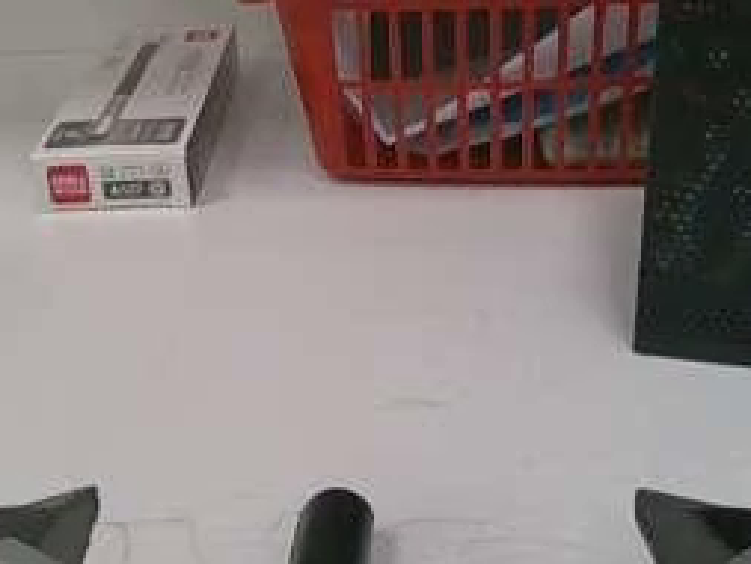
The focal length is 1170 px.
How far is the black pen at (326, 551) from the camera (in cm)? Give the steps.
Physical size ≈ 1.6 cm
Opposite edges: (293, 546), (369, 558)
Size in pixels = √((369 − 293)² + (558 − 546)²) = 77 px
Depth = focal length × physical size / size in pixels = 1170 × 1.6 / 77 = 24.3 cm
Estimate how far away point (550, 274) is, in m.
0.36
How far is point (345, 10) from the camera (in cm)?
38.3
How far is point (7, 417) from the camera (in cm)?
31.2
